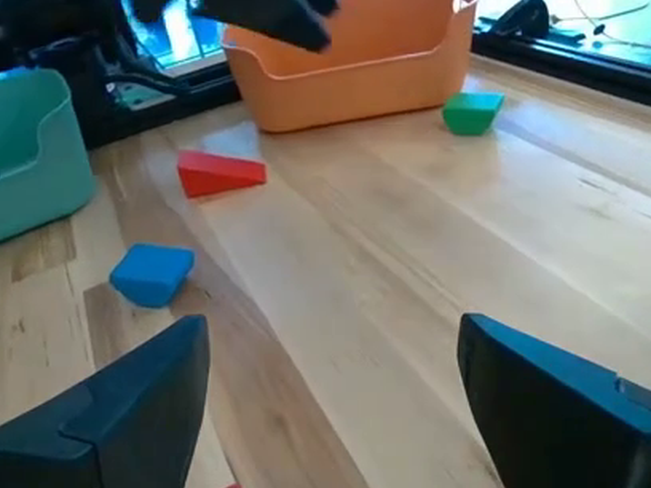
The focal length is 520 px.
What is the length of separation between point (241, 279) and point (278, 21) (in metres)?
0.143

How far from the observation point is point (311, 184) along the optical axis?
1.202ft

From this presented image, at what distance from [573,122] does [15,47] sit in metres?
0.437

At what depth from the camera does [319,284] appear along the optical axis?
0.919 ft

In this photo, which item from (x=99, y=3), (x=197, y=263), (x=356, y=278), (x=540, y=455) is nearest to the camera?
(x=540, y=455)

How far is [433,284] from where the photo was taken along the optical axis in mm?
269

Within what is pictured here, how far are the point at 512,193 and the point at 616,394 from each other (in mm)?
266

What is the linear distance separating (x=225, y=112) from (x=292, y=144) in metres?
0.115

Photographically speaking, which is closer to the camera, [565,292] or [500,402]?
[500,402]

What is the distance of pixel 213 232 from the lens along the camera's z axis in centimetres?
33.5

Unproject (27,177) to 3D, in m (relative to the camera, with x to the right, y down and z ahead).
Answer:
(-0.203, -0.045, 0.340)

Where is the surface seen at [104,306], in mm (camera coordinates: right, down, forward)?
(-127, 36, 289)

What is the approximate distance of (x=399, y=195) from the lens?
33.9 centimetres

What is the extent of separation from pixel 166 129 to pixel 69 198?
0.148 m

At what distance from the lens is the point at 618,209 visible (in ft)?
0.977

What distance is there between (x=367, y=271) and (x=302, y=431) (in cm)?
10.1

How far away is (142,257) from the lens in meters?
0.285

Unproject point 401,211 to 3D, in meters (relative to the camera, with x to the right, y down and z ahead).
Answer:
(0.046, -0.020, 0.325)

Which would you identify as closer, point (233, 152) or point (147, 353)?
point (147, 353)

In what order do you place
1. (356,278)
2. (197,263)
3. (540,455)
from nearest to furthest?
(540,455), (356,278), (197,263)

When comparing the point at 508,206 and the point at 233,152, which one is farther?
the point at 233,152

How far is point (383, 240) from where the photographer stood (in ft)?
0.997

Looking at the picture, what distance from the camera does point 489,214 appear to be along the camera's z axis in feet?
1.017
